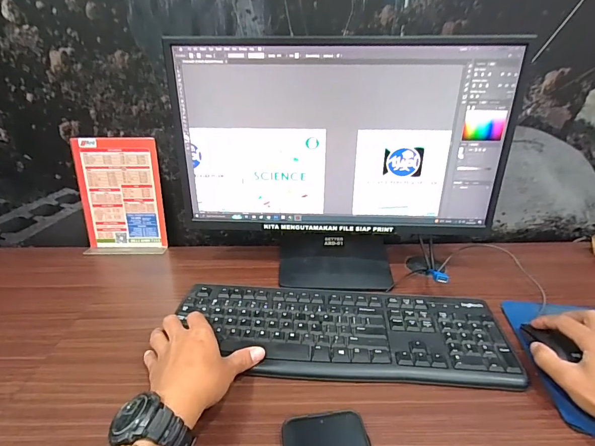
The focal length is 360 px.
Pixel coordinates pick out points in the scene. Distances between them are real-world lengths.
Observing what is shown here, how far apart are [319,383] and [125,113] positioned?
54.8 centimetres

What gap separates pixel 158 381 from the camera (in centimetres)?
33.5

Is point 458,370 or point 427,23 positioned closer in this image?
point 458,370

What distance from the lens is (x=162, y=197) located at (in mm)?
688

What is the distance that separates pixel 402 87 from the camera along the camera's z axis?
505mm

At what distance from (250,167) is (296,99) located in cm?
12.5

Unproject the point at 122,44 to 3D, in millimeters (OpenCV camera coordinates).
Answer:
(-287, -292, 587)

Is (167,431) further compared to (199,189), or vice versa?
(199,189)

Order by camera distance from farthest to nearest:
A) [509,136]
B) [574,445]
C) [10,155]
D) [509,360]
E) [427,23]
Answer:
[10,155], [427,23], [509,136], [509,360], [574,445]

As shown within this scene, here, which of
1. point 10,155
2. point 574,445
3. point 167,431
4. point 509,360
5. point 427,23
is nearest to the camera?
point 167,431

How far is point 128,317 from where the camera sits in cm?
52.8

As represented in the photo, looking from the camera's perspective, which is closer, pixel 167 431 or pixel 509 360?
pixel 167 431

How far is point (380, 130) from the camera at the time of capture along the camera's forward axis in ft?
1.74

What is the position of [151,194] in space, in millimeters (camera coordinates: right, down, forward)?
(-274, -55, 674)

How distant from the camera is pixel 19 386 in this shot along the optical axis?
40.8cm

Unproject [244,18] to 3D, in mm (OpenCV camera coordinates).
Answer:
(-84, -324, 569)

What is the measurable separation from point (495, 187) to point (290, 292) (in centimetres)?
35.4

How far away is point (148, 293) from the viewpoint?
1.932ft

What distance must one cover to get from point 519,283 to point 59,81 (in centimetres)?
83.5

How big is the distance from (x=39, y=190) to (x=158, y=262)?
27.6cm

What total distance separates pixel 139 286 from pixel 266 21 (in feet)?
1.58

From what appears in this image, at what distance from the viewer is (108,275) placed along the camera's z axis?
64.5 centimetres

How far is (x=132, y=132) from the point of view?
646 mm
